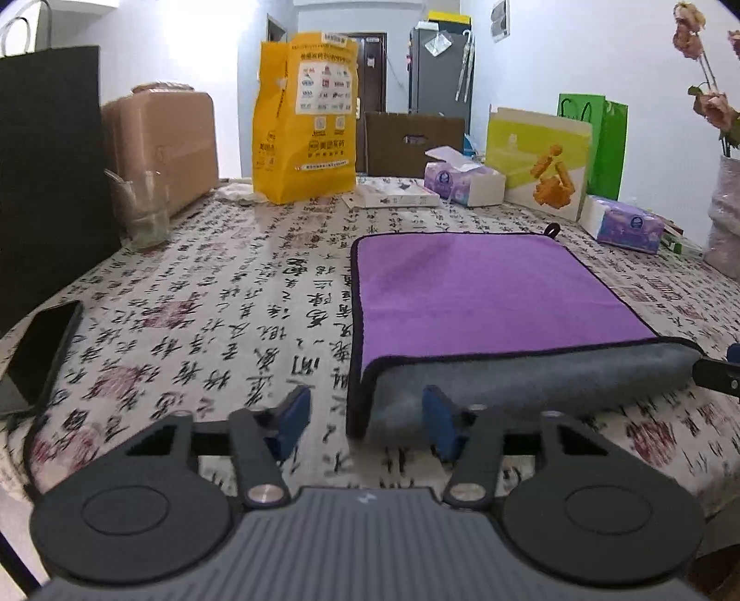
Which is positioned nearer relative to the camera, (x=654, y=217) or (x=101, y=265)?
(x=101, y=265)

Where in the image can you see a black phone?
[36, 351]

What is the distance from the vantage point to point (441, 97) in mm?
2708

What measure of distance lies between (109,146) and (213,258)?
0.976 feet

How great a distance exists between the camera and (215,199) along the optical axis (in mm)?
630

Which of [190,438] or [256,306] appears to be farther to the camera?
[256,306]

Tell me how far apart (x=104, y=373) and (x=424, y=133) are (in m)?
1.300

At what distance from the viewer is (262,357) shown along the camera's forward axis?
232 millimetres

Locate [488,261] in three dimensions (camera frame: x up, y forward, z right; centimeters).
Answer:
(5.2, 36.8, 13.4)

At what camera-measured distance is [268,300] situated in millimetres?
293

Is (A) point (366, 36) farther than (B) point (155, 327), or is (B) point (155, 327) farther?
(A) point (366, 36)

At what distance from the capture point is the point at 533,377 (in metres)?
0.187

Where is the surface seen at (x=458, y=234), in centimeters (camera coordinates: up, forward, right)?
(9.8, 43.9, 11.8)

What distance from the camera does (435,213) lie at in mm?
535

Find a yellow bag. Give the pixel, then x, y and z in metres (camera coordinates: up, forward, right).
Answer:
[305,120], at (0.309, 0.502, -0.104)

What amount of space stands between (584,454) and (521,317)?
8.60 inches

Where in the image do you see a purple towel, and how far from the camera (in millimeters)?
(481, 296), 303 millimeters

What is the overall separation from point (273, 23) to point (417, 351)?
4.148m

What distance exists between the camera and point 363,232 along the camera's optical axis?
1.474ft

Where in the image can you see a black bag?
[46,175]

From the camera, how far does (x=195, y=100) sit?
527mm

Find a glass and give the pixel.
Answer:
(138, 208)
